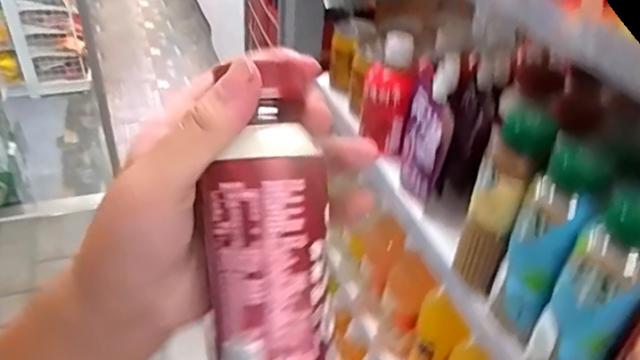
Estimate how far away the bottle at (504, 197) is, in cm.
43.4
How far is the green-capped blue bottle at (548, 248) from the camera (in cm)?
39.5
